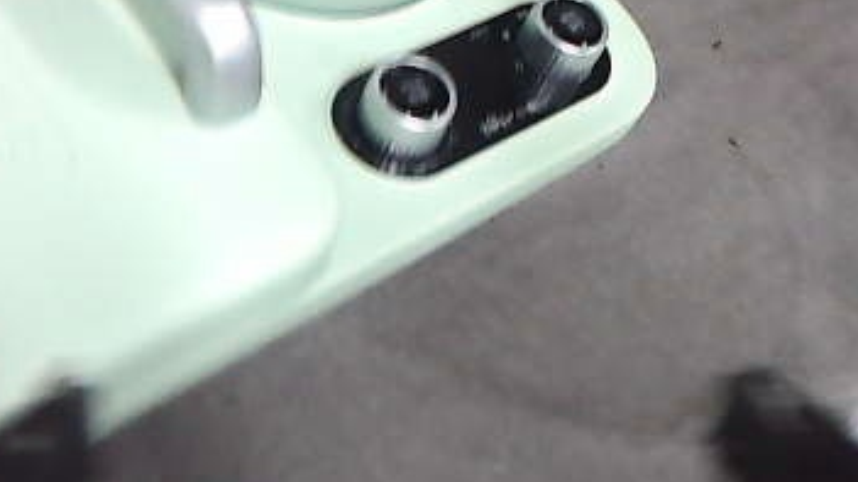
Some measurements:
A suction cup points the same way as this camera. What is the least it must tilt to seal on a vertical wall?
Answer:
approx. 55°
